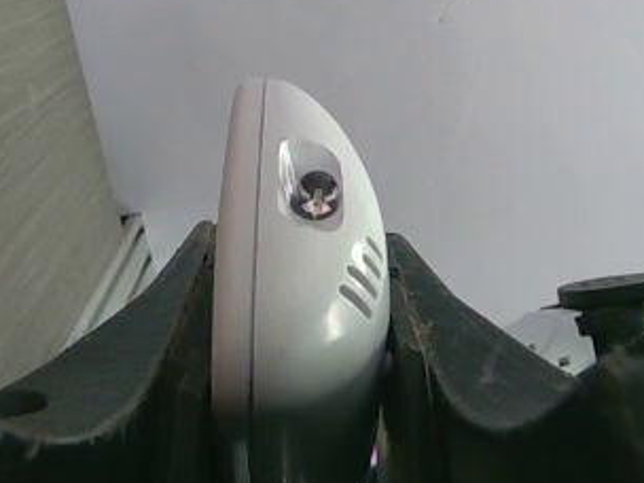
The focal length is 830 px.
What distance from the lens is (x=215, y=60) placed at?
0.711m

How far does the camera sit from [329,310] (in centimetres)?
8.8

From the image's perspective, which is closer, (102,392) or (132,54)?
(102,392)

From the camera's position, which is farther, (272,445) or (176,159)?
(176,159)

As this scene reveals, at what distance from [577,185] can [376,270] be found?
716 millimetres

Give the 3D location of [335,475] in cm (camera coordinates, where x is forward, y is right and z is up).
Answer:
(9.8, 0.2, -2.6)

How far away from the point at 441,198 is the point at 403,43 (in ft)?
0.491

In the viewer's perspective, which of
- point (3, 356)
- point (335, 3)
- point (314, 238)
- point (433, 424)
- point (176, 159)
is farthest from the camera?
point (176, 159)

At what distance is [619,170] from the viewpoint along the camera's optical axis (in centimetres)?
76.6

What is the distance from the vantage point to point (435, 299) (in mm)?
108

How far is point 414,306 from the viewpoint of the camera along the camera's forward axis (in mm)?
106

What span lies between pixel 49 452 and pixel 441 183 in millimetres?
734

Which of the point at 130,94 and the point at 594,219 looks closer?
the point at 130,94

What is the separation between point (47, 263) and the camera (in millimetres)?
544

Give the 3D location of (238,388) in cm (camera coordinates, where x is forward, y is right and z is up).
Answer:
(8.6, -0.8, -1.5)

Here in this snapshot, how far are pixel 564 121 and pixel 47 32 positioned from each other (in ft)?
1.473

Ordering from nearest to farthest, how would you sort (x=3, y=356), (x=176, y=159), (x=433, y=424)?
(x=433, y=424)
(x=3, y=356)
(x=176, y=159)

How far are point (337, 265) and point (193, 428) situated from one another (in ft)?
0.074

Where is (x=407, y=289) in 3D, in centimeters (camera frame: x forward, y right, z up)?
(11.3, 1.1, -0.6)

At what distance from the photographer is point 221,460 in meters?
0.094

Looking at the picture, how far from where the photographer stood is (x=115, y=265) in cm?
69.0

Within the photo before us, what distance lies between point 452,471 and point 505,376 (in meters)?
0.025

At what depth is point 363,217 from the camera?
0.317ft
